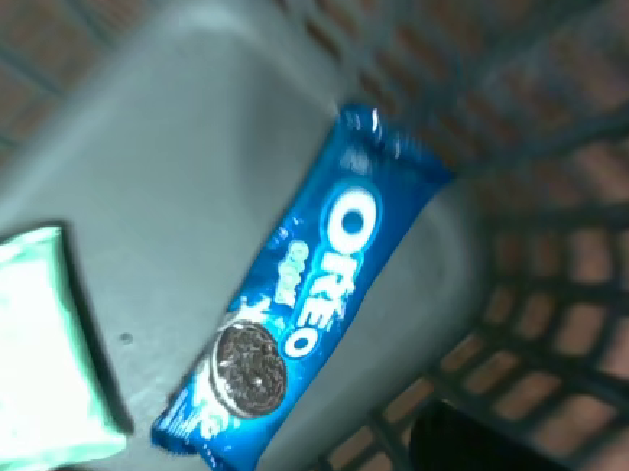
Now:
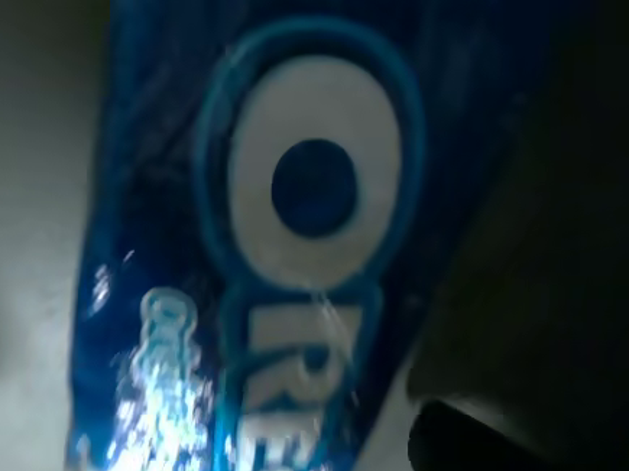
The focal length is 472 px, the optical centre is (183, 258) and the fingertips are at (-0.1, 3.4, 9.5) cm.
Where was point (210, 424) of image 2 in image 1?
[296, 296]
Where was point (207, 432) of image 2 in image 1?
[294, 299]
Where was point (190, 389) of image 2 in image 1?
[295, 280]
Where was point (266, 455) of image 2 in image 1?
[310, 319]
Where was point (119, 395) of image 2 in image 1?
[269, 277]
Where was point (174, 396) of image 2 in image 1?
[289, 282]
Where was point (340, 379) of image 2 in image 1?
[344, 289]
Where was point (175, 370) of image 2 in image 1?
[293, 272]
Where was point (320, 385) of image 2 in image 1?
[337, 290]
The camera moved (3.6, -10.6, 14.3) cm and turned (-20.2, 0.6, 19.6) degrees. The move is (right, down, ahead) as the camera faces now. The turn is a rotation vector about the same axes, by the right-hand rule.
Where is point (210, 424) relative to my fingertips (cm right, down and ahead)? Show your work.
In image 1: (296, 296)
Lens distortion: small
Without the rotation = (296, 296) rotated by (20.2, -0.6, -19.6) degrees = (273, 87)
Shift in y = 87 - 424 = -337 px
Pixels from centre = 87 - 258 = -171 px
Depth = (focal length * move down - pixels from centre * move ahead) / shift = (472 * (-10.6) - (-171) * 14.3) / (-337) = (-5003.2 - (-2445.3)) / (-337) = -2557.9 / (-337) = 7.6 cm
Right of the camera = (x - centre x) * depth / focal length = (210 - 183) * 7.6 / 472 = 0.4 cm
Down from the camera = (y - centre y) * depth / focal length = (424 - 258) * 7.6 / 472 = 2.7 cm
From the fingertips = (right, down, depth) - fingertips = (0.4, 2.7, 7.6) - (-0.1, 3.4, 9.5) = (0.5, -0.7, -1.9) cm
If I closed now, would that point be between the fingertips? maybe
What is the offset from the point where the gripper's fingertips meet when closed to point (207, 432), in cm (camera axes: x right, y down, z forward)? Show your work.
In image 1: (294, 299)
Lens distortion: small
Without the rotation = (294, 299) rotated by (20.2, -0.6, -19.6) degrees = (272, 91)
Shift in y = 91 - 432 = -341 px
Pixels from centre = 91 - 258 = -167 px
Depth = (focal length * move down - pixels from centre * move ahead) / shift = (472 * (-10.6) - (-167) * 14.3) / (-341) = (-5003.2 - (-2388.1)) / (-341) = -2615.1 / (-341) = 7.7 cm
Right of the camera = (x - centre x) * depth / focal length = (207 - 183) * 7.7 / 472 = 0.4 cm
Down from the camera = (y - centre y) * depth / focal length = (432 - 258) * 7.7 / 472 = 2.8 cm
From the fingertips = (right, down, depth) - fingertips = (0.4, 2.8, 7.7) - (-0.1, 3.4, 9.5) = (0.5, -0.6, -1.8) cm
If I closed now, would that point be between the fingertips? maybe
